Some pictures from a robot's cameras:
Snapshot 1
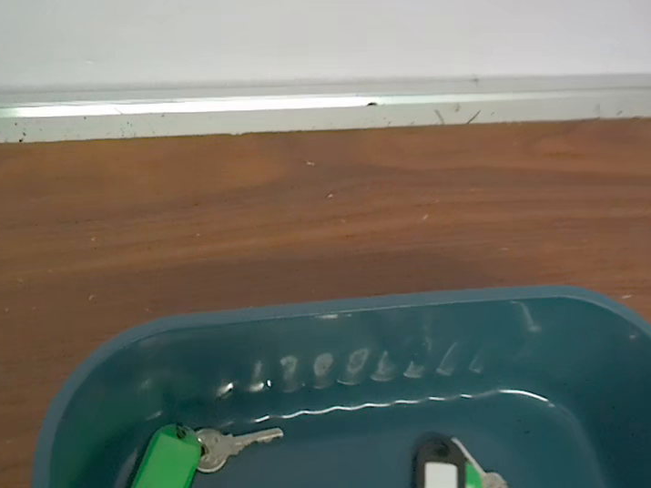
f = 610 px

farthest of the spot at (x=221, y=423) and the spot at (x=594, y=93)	spot at (x=594, y=93)
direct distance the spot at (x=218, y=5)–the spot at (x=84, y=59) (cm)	8.2
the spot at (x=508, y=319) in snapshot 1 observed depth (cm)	25.4
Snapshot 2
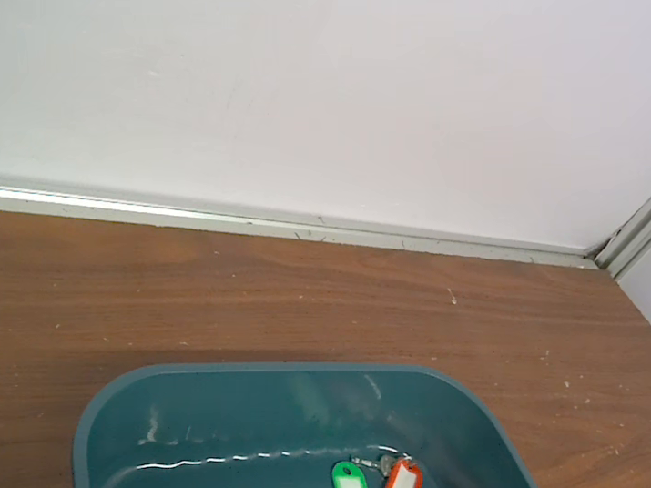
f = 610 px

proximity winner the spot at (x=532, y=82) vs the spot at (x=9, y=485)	spot at (x=9, y=485)
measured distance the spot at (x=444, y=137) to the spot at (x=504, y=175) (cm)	10.3
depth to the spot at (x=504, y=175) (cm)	64.9
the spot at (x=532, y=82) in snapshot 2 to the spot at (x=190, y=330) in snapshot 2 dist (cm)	37.0
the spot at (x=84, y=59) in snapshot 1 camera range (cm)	36.2
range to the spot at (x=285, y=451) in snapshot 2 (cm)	36.2
